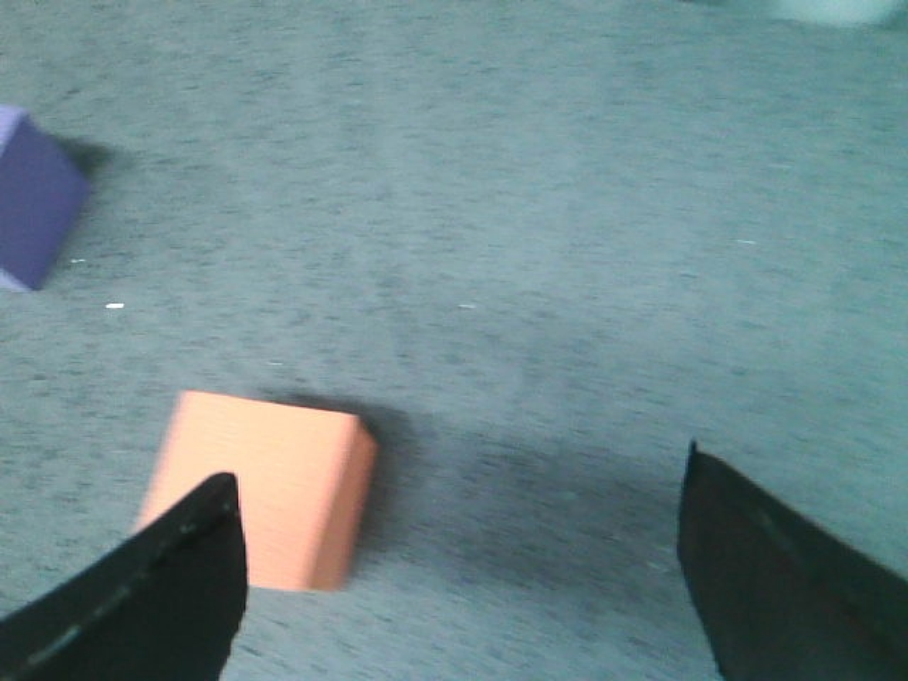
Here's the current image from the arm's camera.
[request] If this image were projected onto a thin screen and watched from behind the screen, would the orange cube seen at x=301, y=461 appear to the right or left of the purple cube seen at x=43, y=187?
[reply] left
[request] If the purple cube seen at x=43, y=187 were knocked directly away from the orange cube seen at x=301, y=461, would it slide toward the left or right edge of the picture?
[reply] left
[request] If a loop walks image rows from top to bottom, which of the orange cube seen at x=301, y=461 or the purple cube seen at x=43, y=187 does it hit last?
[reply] the orange cube
